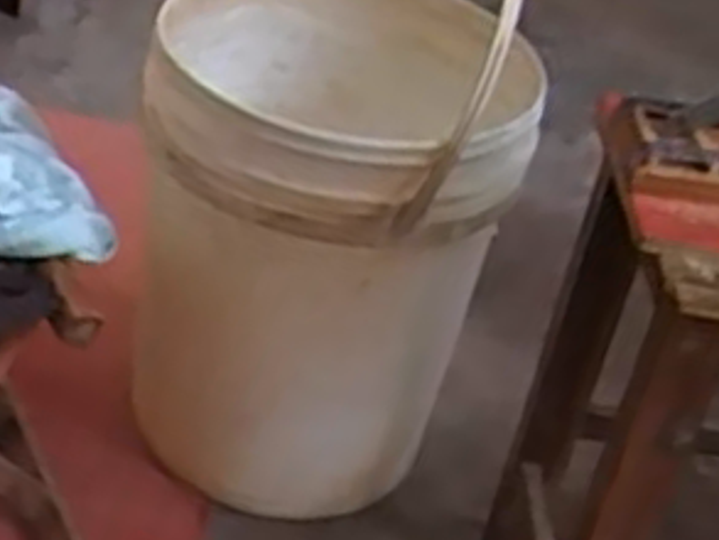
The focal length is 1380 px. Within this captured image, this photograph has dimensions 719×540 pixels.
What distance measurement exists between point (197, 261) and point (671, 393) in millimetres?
399

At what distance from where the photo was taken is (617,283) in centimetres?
96.1

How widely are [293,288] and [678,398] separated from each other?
1.051ft

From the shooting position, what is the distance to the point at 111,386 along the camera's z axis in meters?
1.213

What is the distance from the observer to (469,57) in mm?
1256

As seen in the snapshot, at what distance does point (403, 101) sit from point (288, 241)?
31.9cm

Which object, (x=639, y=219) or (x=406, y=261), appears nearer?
(x=639, y=219)

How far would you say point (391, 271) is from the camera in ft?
3.400

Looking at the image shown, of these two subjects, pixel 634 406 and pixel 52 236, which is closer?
pixel 634 406

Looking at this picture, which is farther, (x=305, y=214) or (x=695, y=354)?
(x=305, y=214)

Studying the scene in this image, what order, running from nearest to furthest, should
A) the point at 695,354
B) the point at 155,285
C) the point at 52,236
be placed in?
the point at 695,354
the point at 52,236
the point at 155,285

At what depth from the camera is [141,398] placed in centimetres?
116.5

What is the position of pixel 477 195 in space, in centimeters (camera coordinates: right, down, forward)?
(8.5, -5.5, 102.5)

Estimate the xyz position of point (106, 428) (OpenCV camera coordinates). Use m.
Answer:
(-0.225, 0.141, 1.206)

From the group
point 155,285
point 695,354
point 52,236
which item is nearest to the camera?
point 695,354

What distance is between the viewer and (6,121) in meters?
1.046

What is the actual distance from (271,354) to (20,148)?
246 millimetres

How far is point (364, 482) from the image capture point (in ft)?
3.865

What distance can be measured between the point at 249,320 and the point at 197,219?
88 millimetres

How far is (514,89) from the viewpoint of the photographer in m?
1.203

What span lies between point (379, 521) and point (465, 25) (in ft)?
1.458

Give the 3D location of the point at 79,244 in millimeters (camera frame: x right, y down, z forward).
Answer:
(-200, -19, 974)

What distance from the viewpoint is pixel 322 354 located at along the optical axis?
41.79 inches
